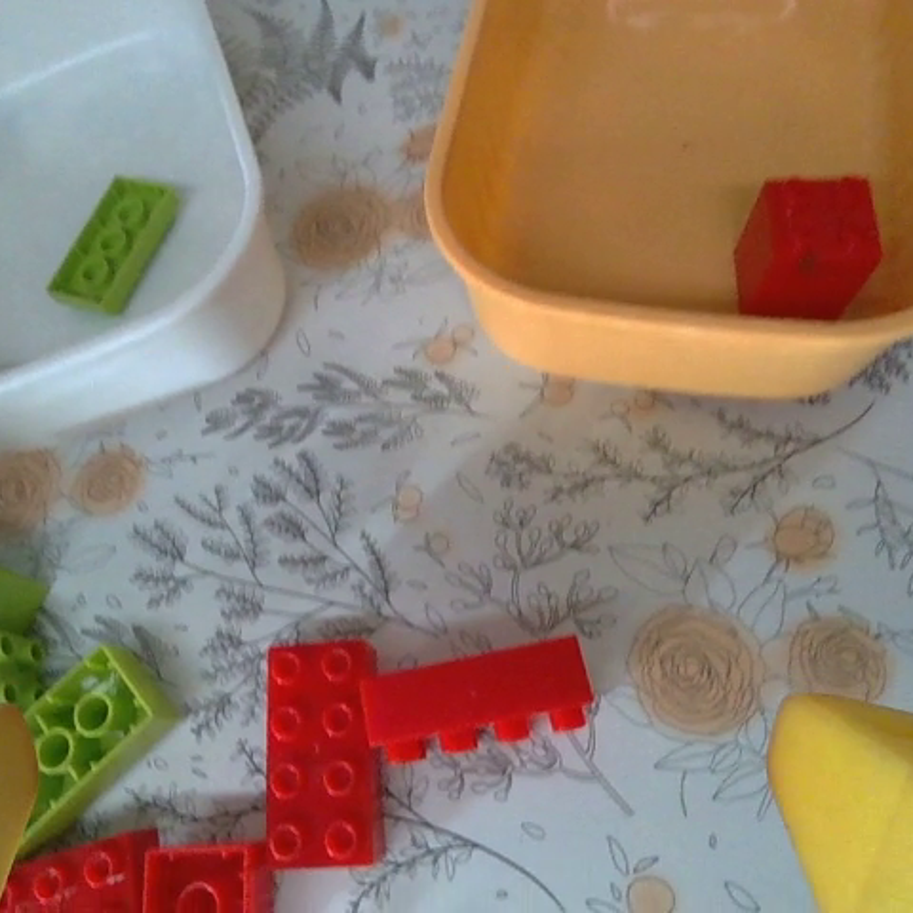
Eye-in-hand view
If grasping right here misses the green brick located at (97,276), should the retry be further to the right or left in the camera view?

Left

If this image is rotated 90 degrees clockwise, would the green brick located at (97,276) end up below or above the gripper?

Above

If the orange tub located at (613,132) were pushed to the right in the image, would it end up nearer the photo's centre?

No

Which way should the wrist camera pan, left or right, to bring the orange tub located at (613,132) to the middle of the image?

Right

